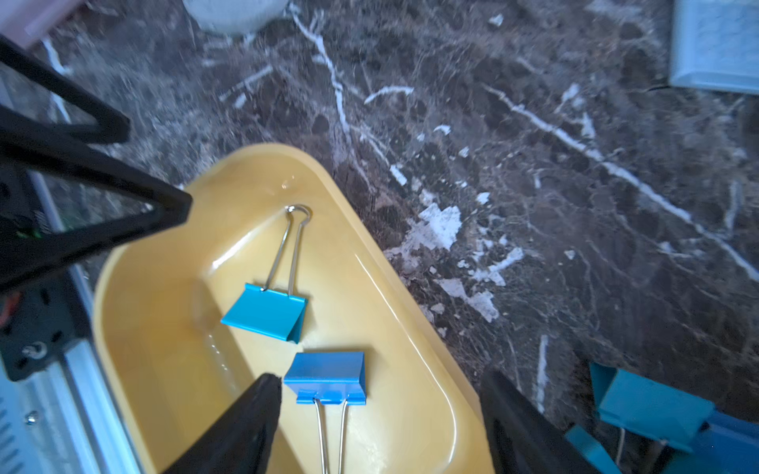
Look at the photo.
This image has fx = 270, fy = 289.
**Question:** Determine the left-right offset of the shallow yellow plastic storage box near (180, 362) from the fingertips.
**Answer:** left 13.5 cm

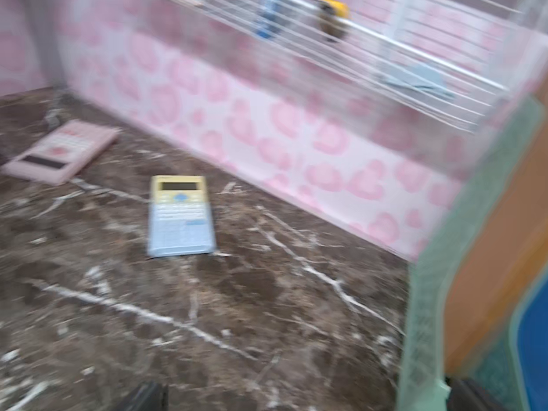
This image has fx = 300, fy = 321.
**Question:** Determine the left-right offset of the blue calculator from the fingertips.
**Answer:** left 17.3 cm

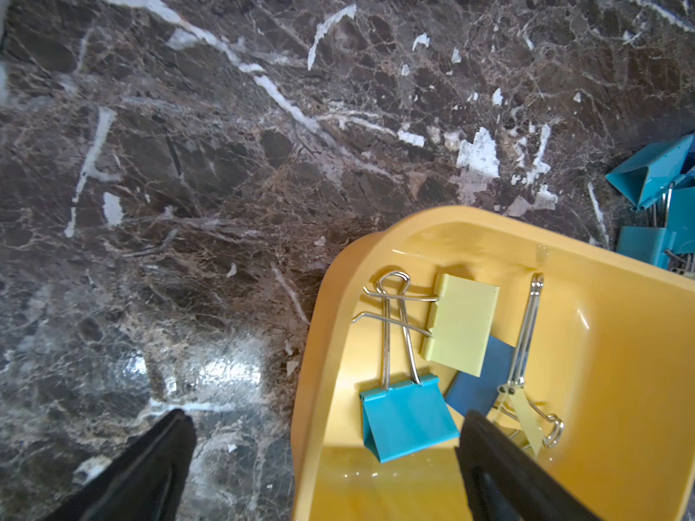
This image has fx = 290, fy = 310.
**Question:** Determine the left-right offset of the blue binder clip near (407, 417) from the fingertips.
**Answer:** right 4.6 cm

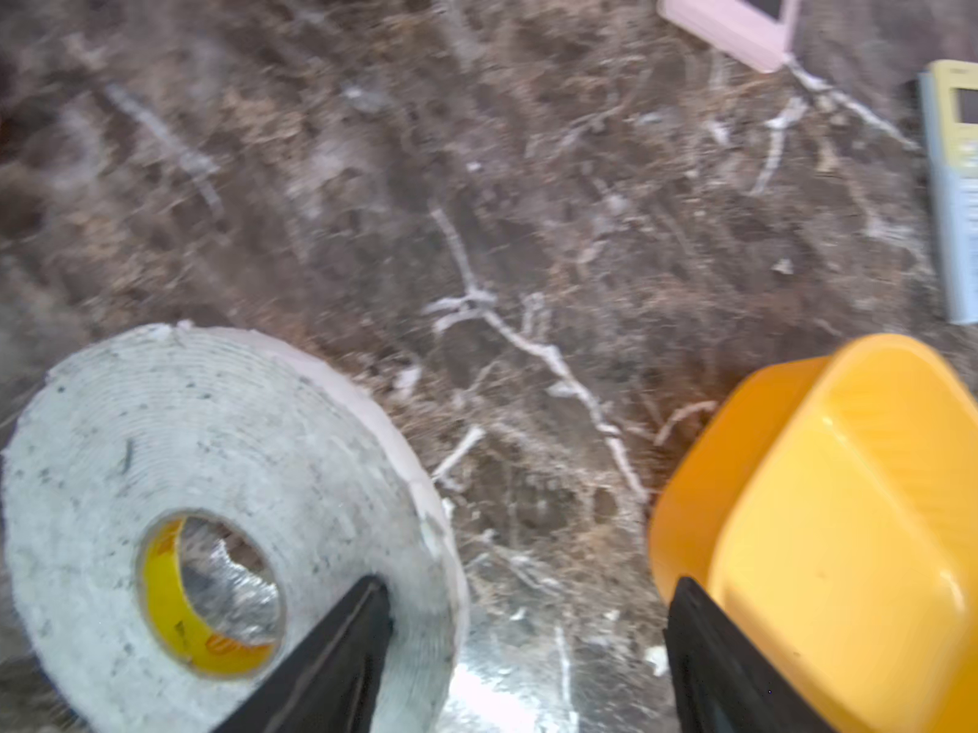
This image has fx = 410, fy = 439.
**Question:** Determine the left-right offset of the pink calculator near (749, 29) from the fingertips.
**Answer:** right 12.3 cm

